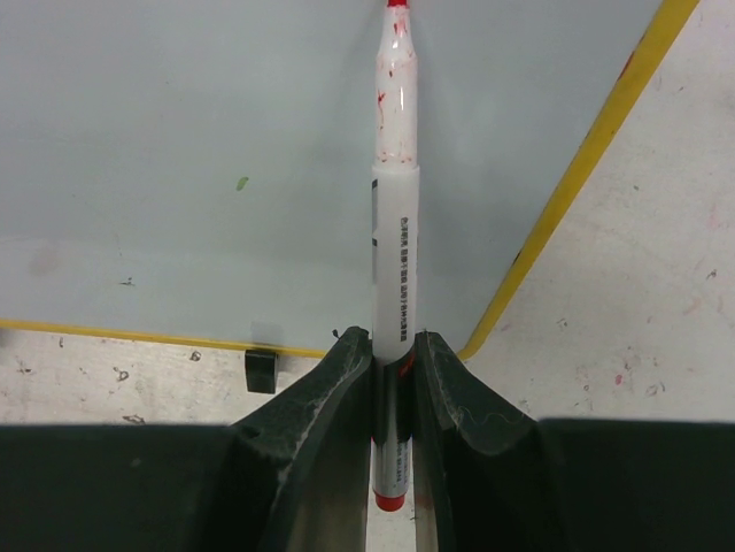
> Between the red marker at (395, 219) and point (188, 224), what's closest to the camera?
The red marker at (395, 219)
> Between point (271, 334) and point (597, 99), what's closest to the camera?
Point (597, 99)
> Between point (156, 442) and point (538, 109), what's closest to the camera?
Point (156, 442)
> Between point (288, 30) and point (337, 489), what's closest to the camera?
Point (337, 489)
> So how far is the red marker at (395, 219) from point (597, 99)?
0.052 metres
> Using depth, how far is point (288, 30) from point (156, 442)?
0.091 metres
